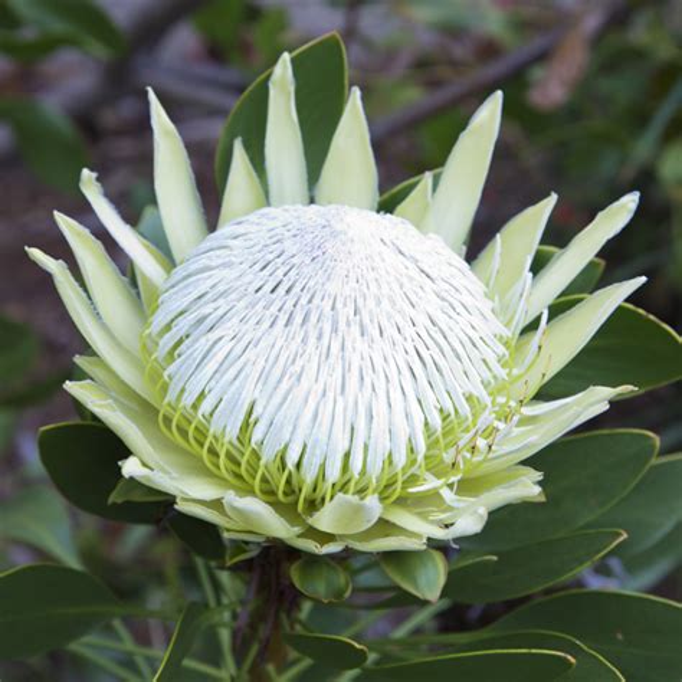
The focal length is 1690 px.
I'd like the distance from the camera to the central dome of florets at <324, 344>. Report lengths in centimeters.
41.6 cm
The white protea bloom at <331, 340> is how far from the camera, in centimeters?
41.6 cm
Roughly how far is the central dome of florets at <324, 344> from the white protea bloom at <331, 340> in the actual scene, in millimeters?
2 mm
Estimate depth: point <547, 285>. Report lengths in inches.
17.7 in
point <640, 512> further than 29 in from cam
Nope
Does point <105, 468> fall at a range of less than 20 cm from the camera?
Nope
